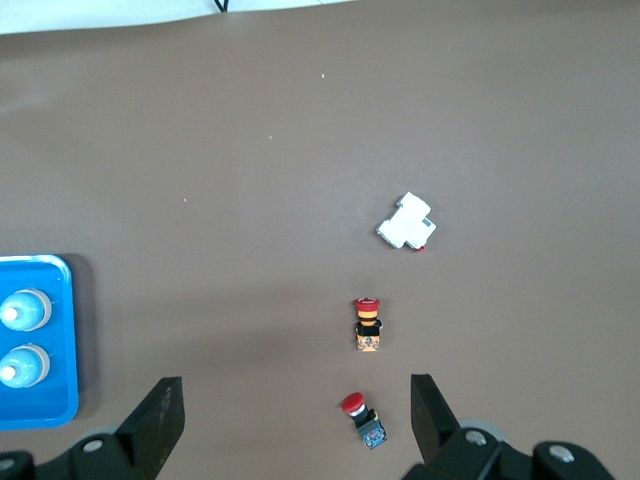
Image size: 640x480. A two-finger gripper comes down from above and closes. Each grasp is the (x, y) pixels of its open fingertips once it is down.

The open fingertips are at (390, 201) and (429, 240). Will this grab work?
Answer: Yes

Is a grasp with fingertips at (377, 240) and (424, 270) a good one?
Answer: No

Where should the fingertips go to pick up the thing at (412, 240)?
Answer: [[383, 210], [430, 242]]

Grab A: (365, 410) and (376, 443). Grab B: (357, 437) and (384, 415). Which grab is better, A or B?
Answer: B

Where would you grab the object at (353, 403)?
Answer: [[349, 426], [380, 407]]

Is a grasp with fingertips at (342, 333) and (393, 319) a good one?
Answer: Yes

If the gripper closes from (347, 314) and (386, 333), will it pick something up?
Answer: Yes

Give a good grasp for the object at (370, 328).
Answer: [[350, 323], [385, 322]]

